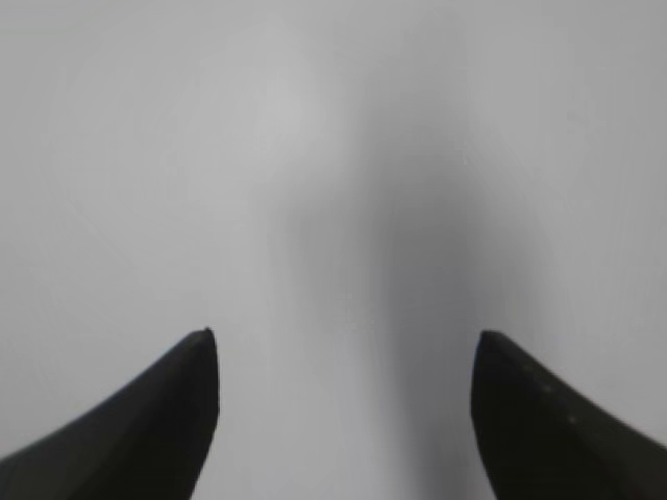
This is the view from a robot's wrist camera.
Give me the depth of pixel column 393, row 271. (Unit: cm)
Depth: 28.2 centimeters.
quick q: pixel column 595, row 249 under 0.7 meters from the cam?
Yep
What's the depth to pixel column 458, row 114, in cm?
It's roughly 26.1 centimeters from the lens.
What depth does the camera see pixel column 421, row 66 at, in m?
It's roughly 0.258 meters from the lens.
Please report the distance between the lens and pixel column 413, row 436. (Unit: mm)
Its depth is about 307 millimeters.
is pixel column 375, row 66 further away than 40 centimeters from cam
Nope
